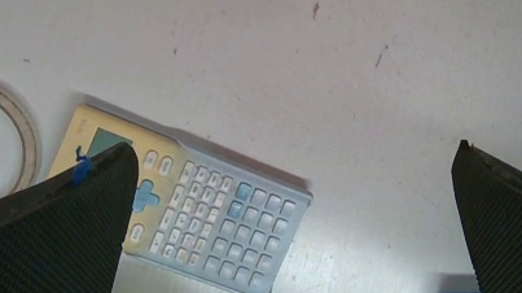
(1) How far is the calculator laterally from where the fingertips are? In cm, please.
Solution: 5.3 left
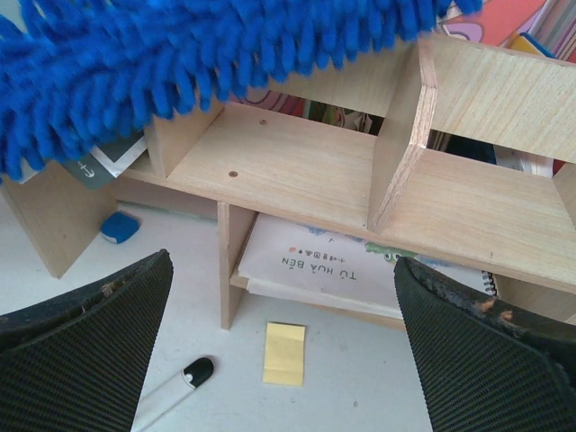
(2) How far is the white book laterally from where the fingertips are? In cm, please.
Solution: 0.7 right
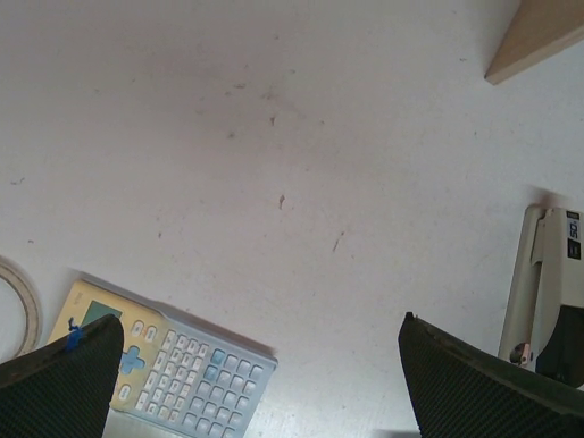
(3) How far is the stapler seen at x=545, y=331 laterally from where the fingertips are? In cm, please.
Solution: 22.5 right
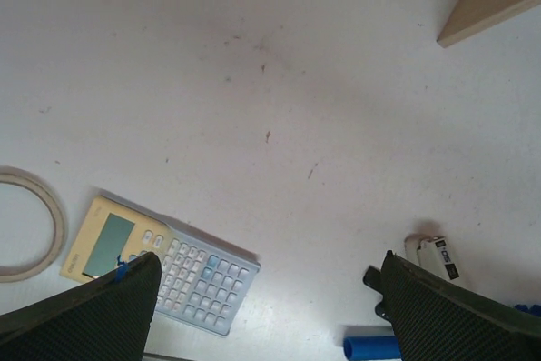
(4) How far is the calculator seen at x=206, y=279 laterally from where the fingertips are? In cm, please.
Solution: 6.2 left
